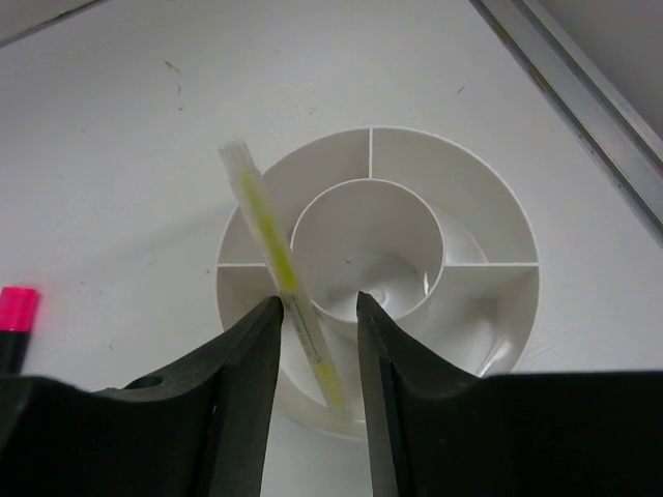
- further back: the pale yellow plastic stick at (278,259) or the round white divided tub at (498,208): The round white divided tub.
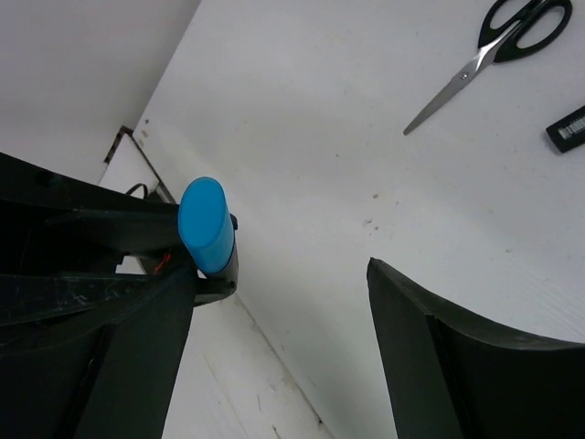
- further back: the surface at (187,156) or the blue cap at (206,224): The surface at (187,156).
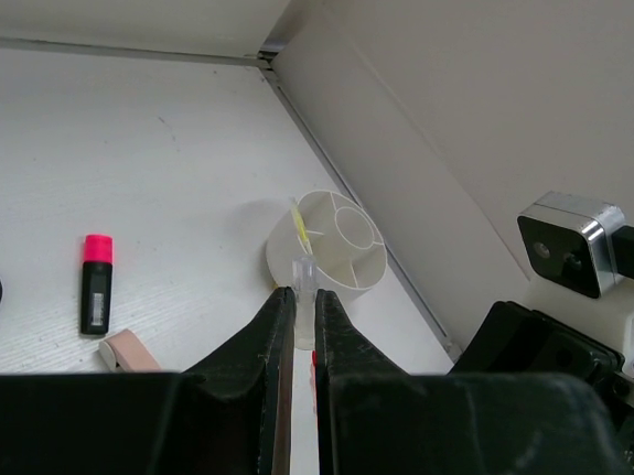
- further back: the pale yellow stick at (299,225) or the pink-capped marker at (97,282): The pale yellow stick.
